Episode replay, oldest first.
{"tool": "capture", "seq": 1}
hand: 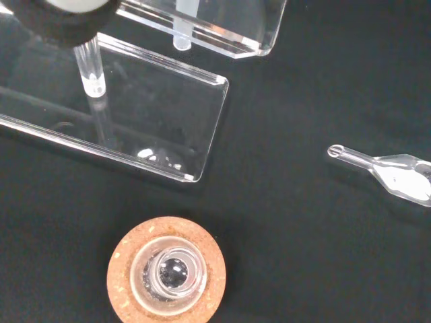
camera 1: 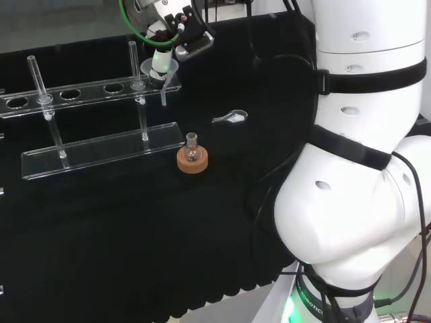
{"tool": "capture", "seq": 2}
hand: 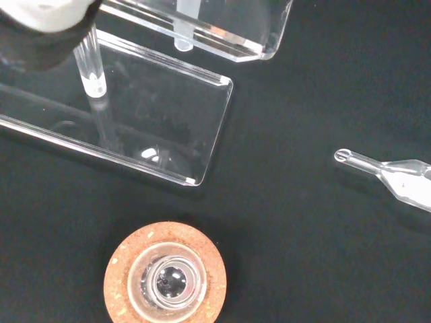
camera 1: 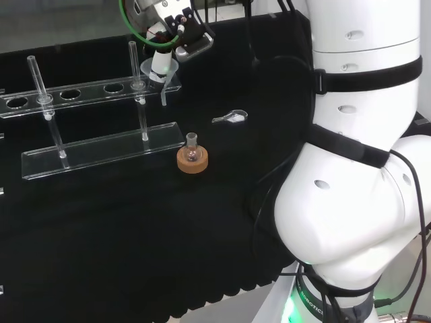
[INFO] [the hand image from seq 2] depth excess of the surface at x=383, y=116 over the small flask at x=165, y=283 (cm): 10
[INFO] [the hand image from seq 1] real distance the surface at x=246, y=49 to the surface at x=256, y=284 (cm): 20
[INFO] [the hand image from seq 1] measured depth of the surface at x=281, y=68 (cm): 36
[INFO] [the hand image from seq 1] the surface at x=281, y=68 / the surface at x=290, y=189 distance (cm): 11
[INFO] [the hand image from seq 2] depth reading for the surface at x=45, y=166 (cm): 29
